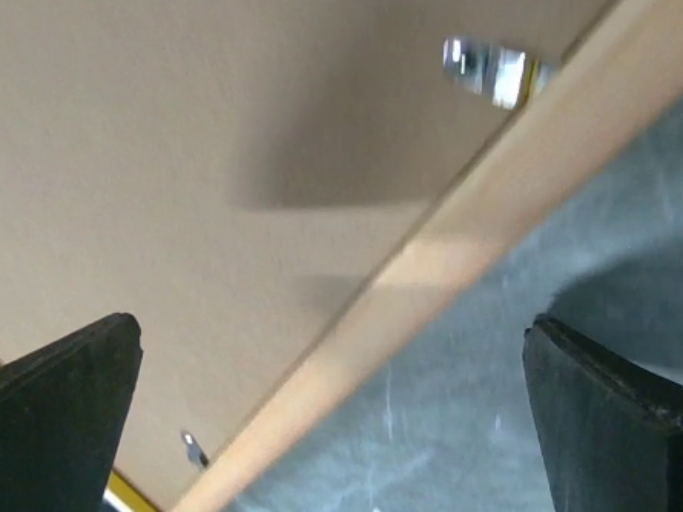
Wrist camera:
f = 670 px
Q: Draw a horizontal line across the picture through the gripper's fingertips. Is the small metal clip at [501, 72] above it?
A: Yes.
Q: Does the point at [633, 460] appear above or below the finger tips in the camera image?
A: The point at [633, 460] appears below the finger tips in the camera image.
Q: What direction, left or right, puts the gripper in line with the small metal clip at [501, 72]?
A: Looks like right.
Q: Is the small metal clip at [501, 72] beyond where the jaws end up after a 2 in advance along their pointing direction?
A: No.
